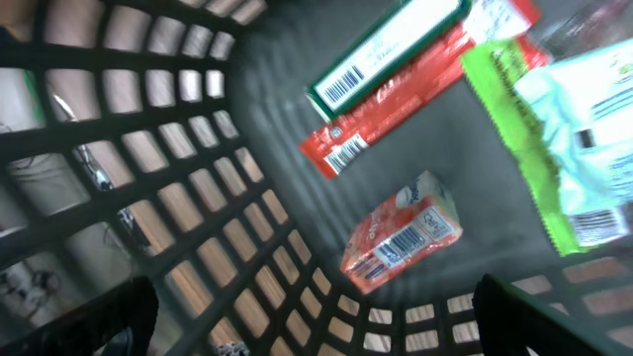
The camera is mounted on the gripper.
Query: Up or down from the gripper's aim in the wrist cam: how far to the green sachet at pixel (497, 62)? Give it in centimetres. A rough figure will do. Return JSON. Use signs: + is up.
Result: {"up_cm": 5}
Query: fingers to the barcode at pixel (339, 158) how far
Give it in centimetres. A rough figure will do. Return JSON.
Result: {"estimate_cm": 14}
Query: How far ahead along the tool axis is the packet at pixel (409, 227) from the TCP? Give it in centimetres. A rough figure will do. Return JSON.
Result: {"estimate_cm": 8}
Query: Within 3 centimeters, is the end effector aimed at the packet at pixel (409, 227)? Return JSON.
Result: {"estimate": false}
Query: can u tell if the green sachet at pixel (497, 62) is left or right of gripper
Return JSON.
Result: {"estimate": "right"}
